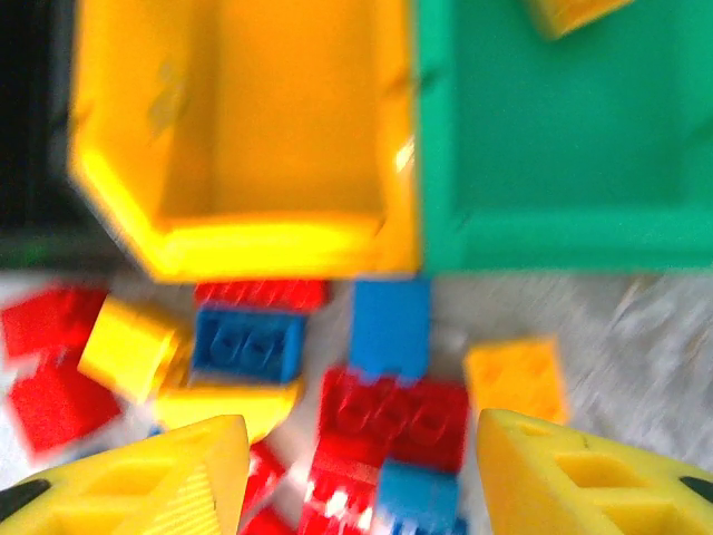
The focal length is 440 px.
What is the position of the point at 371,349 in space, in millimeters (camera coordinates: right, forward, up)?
(6, 178, -33)

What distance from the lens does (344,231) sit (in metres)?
0.170

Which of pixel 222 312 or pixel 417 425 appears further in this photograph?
pixel 222 312

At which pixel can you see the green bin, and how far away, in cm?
(535, 240), 16.0 cm

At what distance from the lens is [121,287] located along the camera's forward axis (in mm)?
242

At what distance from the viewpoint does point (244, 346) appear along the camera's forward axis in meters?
0.203

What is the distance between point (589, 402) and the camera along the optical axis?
0.618 ft

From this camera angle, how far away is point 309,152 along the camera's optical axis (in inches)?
8.54

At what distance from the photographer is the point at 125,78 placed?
6.56 inches

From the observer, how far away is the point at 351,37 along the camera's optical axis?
215 millimetres

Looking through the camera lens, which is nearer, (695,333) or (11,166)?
(695,333)

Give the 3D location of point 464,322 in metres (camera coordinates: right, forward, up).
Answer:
(0.049, 0.202, -0.025)

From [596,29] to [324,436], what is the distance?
21.8 cm

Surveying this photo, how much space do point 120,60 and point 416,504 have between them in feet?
0.681

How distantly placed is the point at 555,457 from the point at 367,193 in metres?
0.158

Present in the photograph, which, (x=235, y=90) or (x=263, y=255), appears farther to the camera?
(x=235, y=90)

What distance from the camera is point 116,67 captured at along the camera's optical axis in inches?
6.40

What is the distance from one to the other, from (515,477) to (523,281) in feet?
0.448
